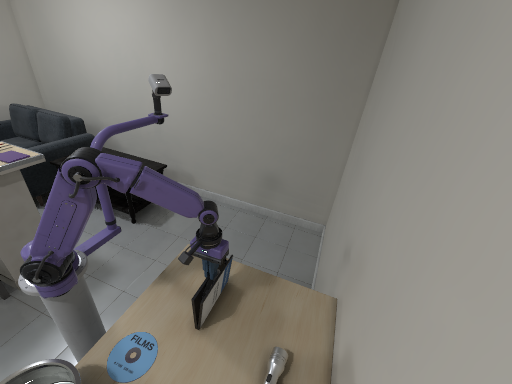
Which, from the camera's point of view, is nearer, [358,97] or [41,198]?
[358,97]

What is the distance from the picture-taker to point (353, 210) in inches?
40.49

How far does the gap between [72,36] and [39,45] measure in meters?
0.596

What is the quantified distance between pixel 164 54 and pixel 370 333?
2.680 m

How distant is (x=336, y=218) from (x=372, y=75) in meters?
1.122

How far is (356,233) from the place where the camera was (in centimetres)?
82.8

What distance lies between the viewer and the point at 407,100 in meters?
0.647

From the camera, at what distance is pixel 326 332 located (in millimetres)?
723

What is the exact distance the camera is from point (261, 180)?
255.0 cm

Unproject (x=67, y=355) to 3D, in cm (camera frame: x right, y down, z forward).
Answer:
(-108.7, 94.3, 136.4)

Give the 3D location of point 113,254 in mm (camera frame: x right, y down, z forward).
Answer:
(-1219, 535, 2022)

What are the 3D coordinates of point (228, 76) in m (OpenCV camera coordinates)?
(-0.253, -1.061, 2.171)

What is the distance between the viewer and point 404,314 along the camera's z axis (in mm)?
337

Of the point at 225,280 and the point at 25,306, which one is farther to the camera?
the point at 25,306

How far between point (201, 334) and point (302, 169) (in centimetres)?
186.9

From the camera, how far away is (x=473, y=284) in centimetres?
22.3

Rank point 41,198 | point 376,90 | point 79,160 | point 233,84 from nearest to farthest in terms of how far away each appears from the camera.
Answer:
1. point 79,160
2. point 376,90
3. point 233,84
4. point 41,198

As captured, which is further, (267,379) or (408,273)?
(267,379)

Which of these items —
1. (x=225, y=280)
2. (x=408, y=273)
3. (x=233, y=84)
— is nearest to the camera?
(x=408, y=273)

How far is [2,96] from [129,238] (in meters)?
2.472

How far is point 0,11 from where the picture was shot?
2.601 meters

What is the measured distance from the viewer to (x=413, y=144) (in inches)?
19.66

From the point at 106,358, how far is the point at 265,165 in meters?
2.032
